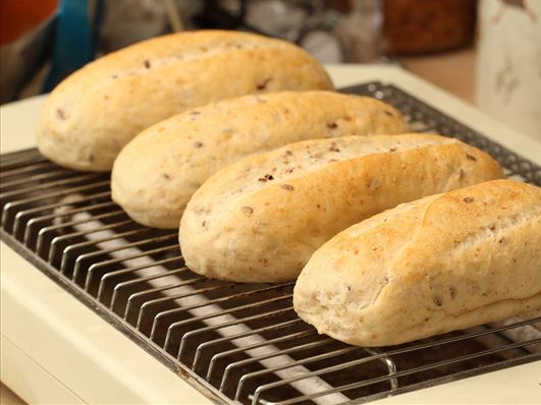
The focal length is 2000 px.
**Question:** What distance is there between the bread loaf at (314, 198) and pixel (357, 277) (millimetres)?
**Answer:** approx. 80 millimeters

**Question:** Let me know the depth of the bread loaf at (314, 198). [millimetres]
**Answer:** approx. 969 millimeters

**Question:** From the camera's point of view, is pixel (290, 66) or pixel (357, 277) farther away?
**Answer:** pixel (290, 66)

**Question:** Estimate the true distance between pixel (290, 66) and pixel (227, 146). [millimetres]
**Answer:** approx. 111 millimeters

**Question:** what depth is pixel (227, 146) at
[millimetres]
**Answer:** approx. 1038 millimeters

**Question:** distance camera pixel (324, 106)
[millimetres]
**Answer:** approx. 1071 millimeters

